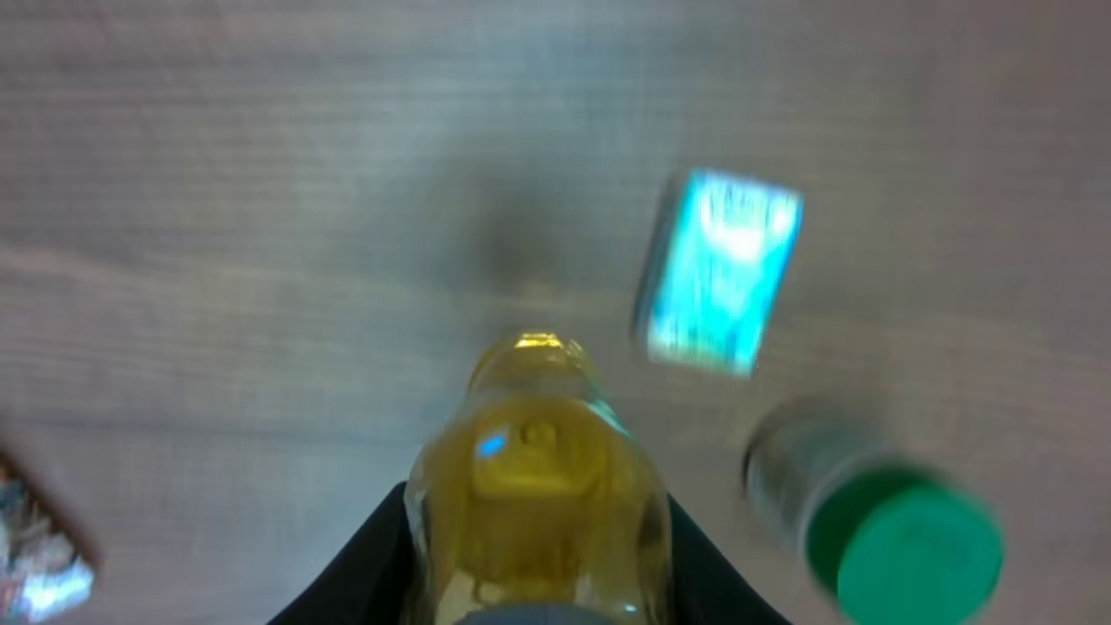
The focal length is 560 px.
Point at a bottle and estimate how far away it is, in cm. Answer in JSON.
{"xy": [893, 535], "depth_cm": 20.2}
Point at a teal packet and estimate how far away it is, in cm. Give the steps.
Pixel: (731, 216)
Edge pixels: (650, 254), (777, 291)
Apparent size = √((777 - 650)² + (291 - 254)²) = 132 px
Physical size ≈ 5.7 cm
Distance = focal length × physical size / apparent size = 560 × 5.7 / 132 = 24.2 cm
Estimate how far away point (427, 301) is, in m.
0.254
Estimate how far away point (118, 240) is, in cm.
23.7
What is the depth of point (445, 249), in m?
0.250
